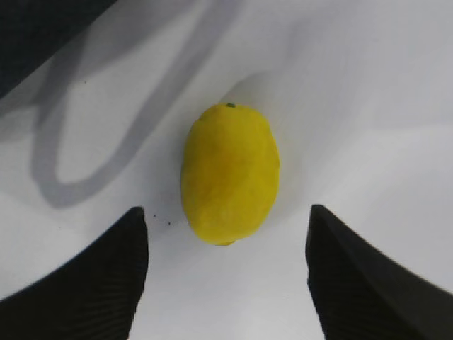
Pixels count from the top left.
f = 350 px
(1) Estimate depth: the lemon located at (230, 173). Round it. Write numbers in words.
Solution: sixteen centimetres
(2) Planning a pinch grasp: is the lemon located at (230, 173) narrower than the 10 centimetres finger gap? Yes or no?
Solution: yes
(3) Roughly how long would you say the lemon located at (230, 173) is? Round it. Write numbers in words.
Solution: seven centimetres
